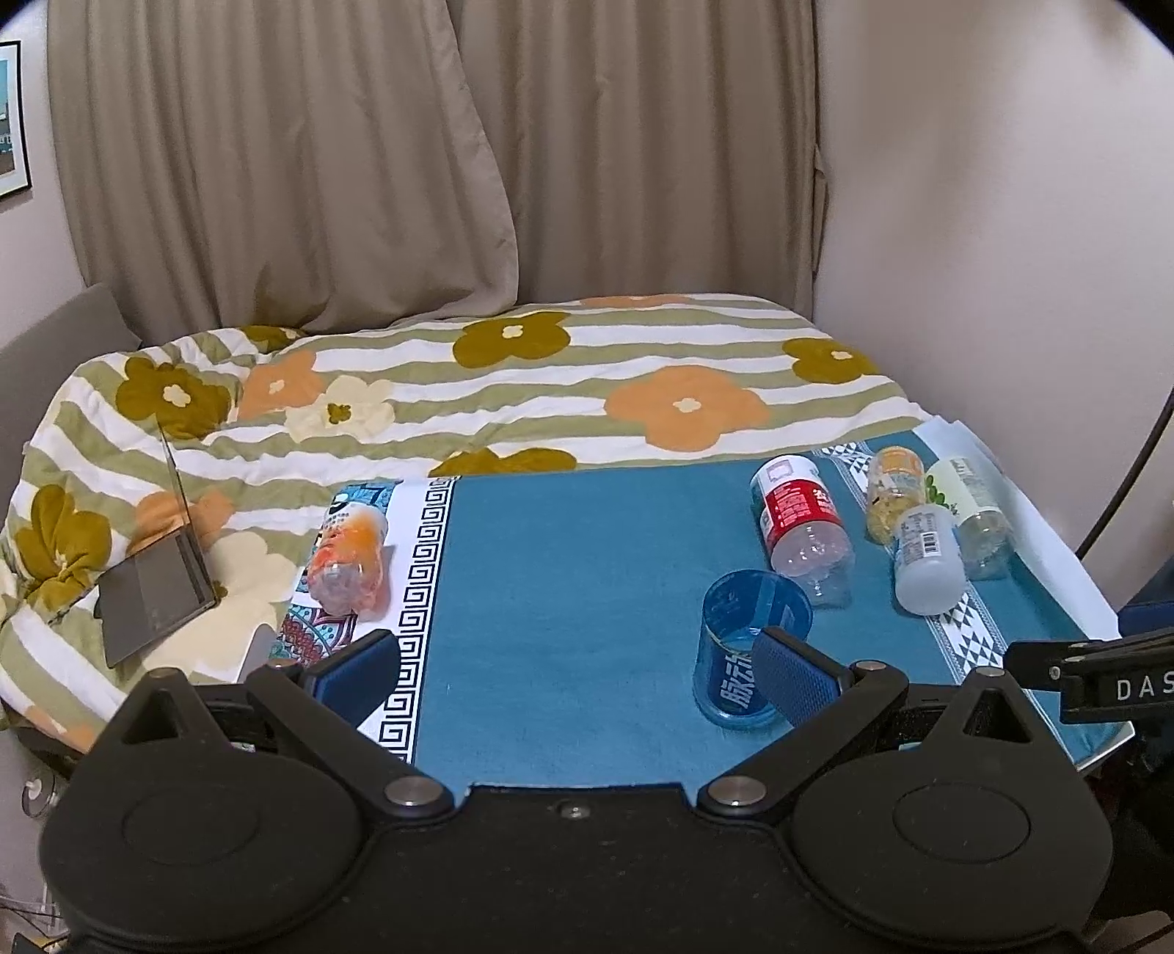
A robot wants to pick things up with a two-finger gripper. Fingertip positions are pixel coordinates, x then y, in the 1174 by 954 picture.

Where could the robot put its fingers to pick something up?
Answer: [[307, 558], [401, 558]]

